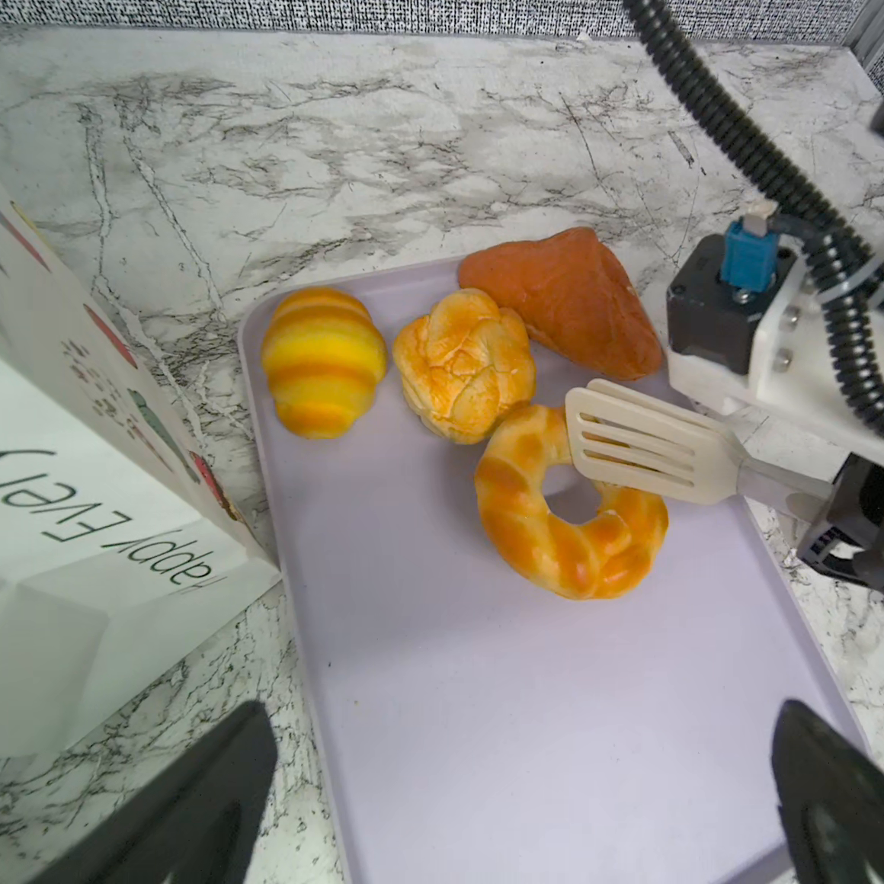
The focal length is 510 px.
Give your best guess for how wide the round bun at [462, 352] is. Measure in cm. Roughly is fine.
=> ~8 cm
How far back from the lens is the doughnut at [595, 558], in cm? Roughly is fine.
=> ~25 cm
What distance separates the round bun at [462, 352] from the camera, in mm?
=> ~292 mm
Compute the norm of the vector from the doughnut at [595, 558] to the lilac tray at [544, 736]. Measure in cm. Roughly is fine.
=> ~9 cm
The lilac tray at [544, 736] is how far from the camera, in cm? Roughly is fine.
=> ~26 cm
